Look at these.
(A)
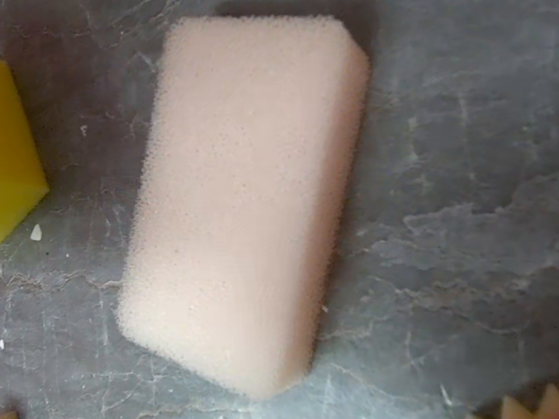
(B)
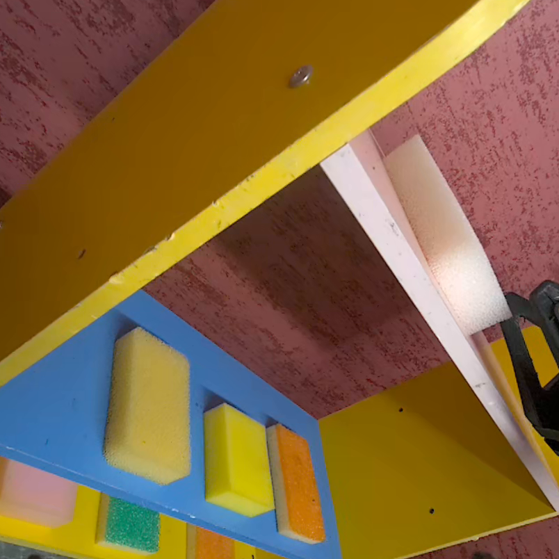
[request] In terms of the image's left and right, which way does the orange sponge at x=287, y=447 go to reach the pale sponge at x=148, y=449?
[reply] left
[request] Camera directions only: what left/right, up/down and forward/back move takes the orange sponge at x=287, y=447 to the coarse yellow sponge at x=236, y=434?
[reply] left: 5.6 cm; up: 3.7 cm; back: 10.0 cm
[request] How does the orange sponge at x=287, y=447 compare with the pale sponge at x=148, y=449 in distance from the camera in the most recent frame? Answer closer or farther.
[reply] farther
